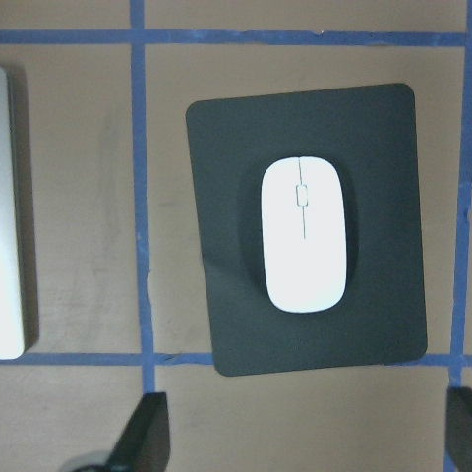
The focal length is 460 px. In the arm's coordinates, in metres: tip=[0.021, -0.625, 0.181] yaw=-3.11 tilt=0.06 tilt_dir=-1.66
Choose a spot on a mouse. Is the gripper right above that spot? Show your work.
Mouse: pixel (304, 246)
Spot straight below the gripper: (286, 304)
Gap right in the picture ≈ 0.013 m
Gap up in the picture ≈ 0.042 m
Picture right, in the arm's axes = (cos(yaw), sin(yaw)) = (cos(-3.11), sin(-3.11)) = (-1.000, -0.032)
Picture up, in the arm's axes = (-sin(yaw), cos(yaw)) = (0.032, -1.000)
Move = gap right × picture right + gap up × picture up = 0.013 × (-1.000, -0.032) + 0.042 × (0.032, -1.000) = (-0.012, -0.042) m
New position = tip + move = (0.021, -0.625) + (-0.012, -0.042) = (0.009, -0.667) m
Distance to move = √((-0.012)² + (-0.042)²) = 0.044 m
Lined up (within 0.02 m)? 0.044 ≥ 0.02, so no
